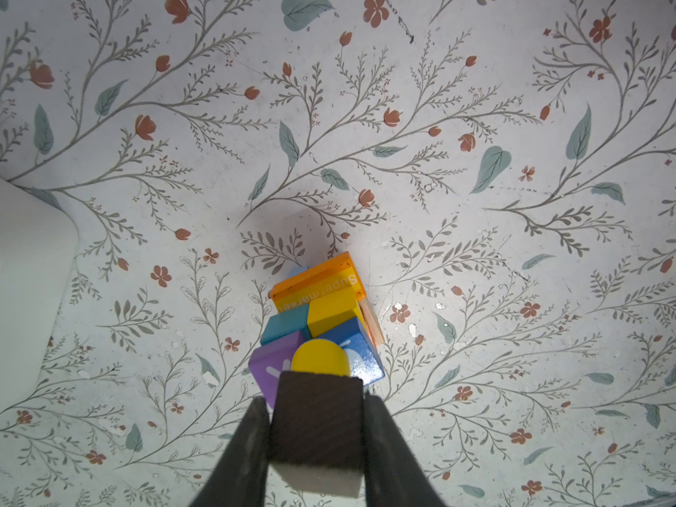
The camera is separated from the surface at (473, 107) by 7.8 inches.
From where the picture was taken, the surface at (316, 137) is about 7.8 inches away.
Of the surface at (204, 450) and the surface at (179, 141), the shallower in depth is the surface at (179, 141).
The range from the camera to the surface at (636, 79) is 7.8 inches.
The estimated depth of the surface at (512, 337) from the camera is 9.8 inches.
